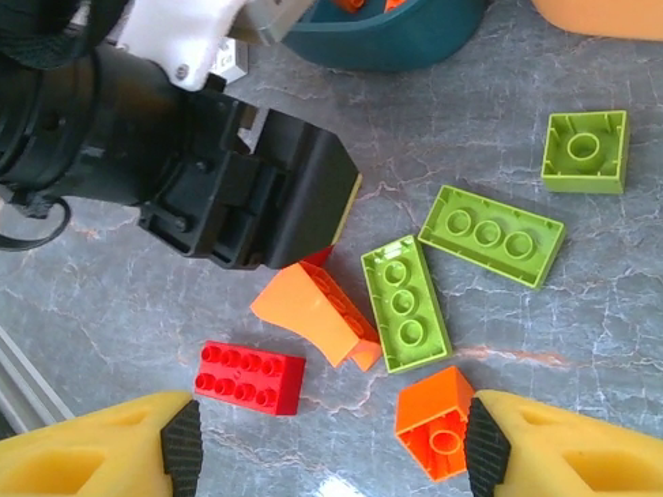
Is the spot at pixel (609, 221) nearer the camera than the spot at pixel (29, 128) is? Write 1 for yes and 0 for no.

0

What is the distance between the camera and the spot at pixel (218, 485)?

Roughly 31.8 cm.

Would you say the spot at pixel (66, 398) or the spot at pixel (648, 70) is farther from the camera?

The spot at pixel (66, 398).

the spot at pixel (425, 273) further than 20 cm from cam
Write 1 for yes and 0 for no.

1

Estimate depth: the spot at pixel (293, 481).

Roughly 29.2 cm.

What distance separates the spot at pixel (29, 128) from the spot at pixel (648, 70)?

Roughly 25.9 cm.

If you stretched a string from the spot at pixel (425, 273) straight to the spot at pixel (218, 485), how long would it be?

Roughly 17.6 cm.

